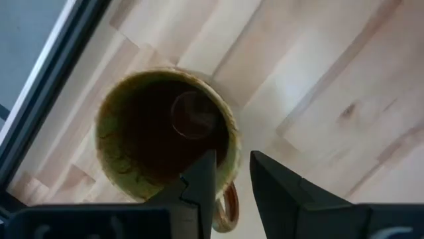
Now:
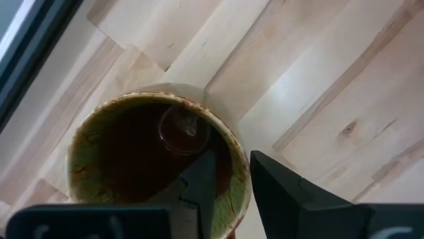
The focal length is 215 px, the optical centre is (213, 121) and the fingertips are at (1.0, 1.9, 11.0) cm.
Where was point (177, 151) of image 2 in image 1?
[188, 135]
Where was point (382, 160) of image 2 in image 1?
[385, 141]
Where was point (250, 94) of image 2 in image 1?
[251, 82]
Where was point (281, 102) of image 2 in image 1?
[281, 88]
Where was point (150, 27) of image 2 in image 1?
[161, 27]
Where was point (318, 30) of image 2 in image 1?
[311, 20]
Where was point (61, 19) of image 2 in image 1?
[89, 25]
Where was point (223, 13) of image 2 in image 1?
[223, 11]
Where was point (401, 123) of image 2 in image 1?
[401, 104]
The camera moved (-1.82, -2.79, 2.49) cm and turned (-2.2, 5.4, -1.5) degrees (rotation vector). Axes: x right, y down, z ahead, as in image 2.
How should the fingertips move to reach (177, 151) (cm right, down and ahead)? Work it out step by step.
In image 1: (188, 135)
Lens distortion: small
Corrected for the turn = (188, 135) rotated by (2.2, -5.4, 1.5) degrees = (167, 126)
Disparity in y = 126 - 151 = -25 px
Pixels from centre = 126 - 121 = 5 px
Depth = (focal length * move down - pixels from centre * move ahead) / disparity = (215 * (-2.79) - 5 * 2.49) / (-25) = (-599.85 - 12.45) / (-25) = -612.3 / (-25) = 24.5 cm
Right of the camera = (x - centre x) * depth / focal length = (177 - 213) * 24.5 / 215 = -4.1 cm
Down from the camera = (y - centre y) * depth / focal length = (151 - 121) * 24.5 / 215 = 3.4 cm
From the fingertips = (right, down, depth) - fingertips = (-4.1, 3.4, 24.5) - (1.0, 1.9, 11.0) = (-5.1, 1.5, 13.5) cm
Is that point where the fingertips would close? no
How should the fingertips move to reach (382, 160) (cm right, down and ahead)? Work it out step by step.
In image 1: (385, 141)
Lens distortion: small
Corrected for the turn = (385, 141) rotated by (2.2, -5.4, 1.5) degrees = (353, 136)
Disparity in x = 353 - 382 = -29 px
Pixels from centre = 353 - 213 = 140 px
Depth = (focal length * move right - pixels from centre * move ahead) / disparity = (215 * (-1.82) - 140 * 2.49) / (-29) = (-391.3 - 348.6) / (-29) = -739.9 / (-29) = 25.5 cm
Right of the camera: about 20.3 cm
Down from the camera: about 4.7 cm
From the fingertips = (right, down, depth) - fingertips = (20.3, 4.7, 25.5) - (1.0, 1.9, 11.0) = (19.3, 2.8, 14.5) cm
Is that point where the fingertips would close? no
